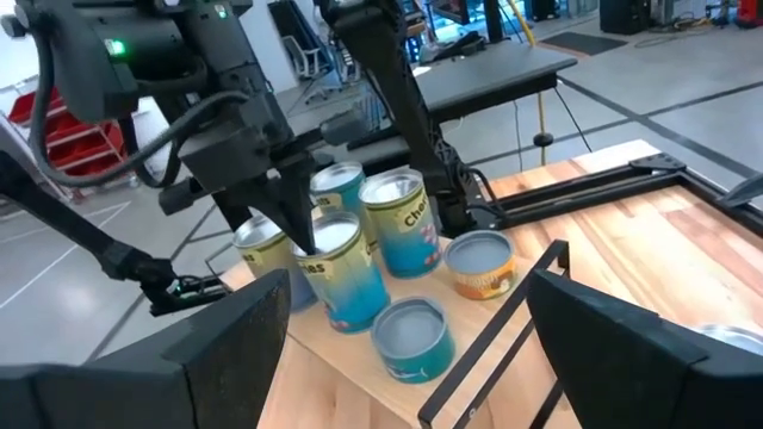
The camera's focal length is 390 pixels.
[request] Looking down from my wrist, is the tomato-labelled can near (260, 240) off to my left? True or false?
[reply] true
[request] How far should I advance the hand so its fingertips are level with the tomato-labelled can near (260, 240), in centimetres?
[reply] 25.9 cm
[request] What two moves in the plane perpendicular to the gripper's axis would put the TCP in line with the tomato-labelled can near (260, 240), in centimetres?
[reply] 12.9 cm left; 10.2 cm down
